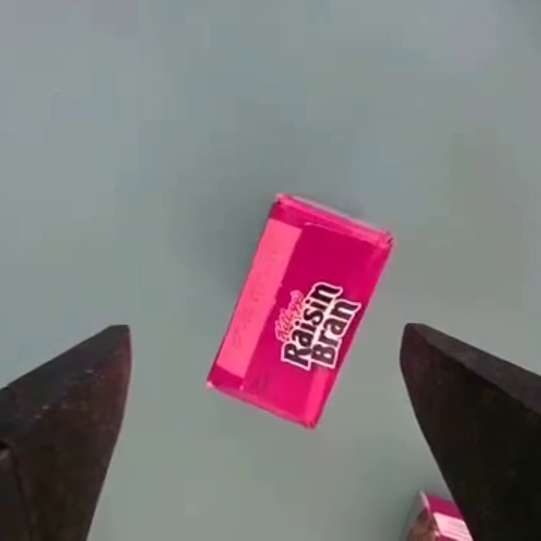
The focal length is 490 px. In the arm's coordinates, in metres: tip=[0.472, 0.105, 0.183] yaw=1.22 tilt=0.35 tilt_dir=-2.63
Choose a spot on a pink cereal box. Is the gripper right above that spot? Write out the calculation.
Pink cereal box: pixel (322, 253)
Where the gripper would land: (308, 302)
Error right in the image ~ 0.004 m
Error up in the image ~ 0.015 m
Image right, in the arm's axes = (cos(yaw), sin(yaw)) = (cos(1.22), sin(1.22)) = (0.344, 0.939)
Image up, in the arm's axes = (-sin(yaw), cos(yaw)) = (-0.939, 0.344)
Move = error right * image right + error up * image up = 0.004 * (0.344, 0.939) + 0.015 * (-0.939, 0.344) = (-0.013, 0.009) m
Goal = tip + move = (0.472, 0.105) + (-0.013, 0.009) = (0.459, 0.114) m
Distance to move = sqrt((-0.013)**2 + 0.009**2) = 0.016 m
Lined up (within 0.02 m)? 0.016 < 0.02, so yes
